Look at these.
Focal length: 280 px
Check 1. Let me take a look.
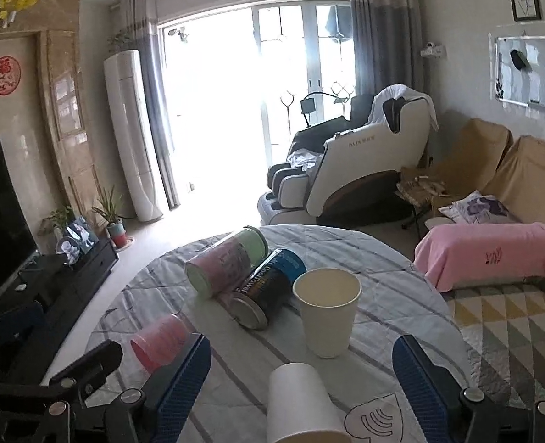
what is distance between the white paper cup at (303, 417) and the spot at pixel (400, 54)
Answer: 2.83 m
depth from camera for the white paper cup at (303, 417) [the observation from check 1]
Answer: 0.18 m
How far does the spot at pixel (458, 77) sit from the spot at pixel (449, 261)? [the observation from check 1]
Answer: 1.80 m
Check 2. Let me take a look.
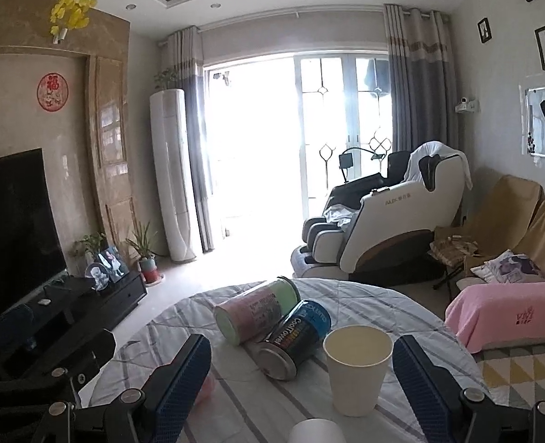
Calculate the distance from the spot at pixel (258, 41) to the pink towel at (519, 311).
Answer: 3.02 m
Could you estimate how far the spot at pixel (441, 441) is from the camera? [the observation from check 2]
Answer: 0.05 m
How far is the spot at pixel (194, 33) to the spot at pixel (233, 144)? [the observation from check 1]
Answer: 1.46 m
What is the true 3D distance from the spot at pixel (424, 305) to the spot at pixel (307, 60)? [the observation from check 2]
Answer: 2.53 m
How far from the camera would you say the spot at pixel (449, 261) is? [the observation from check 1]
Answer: 0.74 m
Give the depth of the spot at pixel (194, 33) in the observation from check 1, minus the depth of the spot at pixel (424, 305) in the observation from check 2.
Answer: 1.04 m
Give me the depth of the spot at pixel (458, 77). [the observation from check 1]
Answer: 1.65 m
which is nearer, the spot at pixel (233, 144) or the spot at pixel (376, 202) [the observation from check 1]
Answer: the spot at pixel (376, 202)
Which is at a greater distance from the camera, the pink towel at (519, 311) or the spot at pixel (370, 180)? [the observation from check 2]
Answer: the spot at pixel (370, 180)
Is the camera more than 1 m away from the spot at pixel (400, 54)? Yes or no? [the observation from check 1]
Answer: yes
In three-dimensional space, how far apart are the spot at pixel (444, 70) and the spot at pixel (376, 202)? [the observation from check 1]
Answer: 1.38 m
